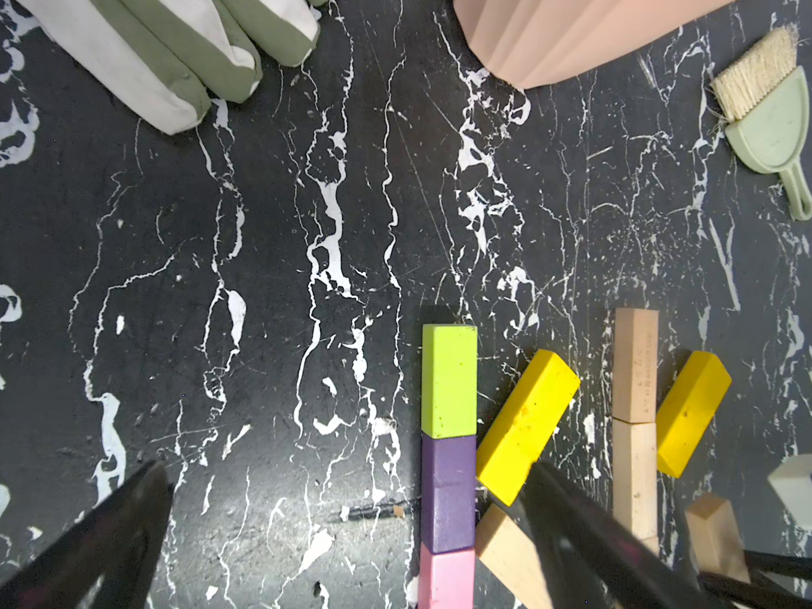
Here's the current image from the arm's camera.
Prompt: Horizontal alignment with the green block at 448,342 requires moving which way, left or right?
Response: From what I can see, right.

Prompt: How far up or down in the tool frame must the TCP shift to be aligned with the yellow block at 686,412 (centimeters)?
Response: The up/down move of the end effector in its own frame that lines it up with the yellow block at 686,412 is 11.9cm down.

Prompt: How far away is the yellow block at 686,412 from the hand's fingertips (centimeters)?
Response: The yellow block at 686,412 is 30.9cm away.

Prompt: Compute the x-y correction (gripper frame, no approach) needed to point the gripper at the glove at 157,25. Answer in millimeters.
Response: To line the gripper up with the glove at 157,25 in its own frame, it should move 97mm left and 111mm up.

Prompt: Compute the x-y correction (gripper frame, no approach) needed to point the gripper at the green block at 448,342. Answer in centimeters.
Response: The in-plane displacement from the gripper axis to the green block at 448,342 amounts to 5.6cm right and 4.0cm down.

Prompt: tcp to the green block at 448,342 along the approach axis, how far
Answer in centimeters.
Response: The green block at 448,342: 11.2cm.

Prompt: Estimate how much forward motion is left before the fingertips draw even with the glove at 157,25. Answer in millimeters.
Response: Around 150mm to go.

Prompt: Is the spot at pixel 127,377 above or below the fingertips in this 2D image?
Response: In the 2D image, the spot at pixel 127,377 is above the fingertips.

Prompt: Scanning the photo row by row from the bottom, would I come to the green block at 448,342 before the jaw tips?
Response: No.

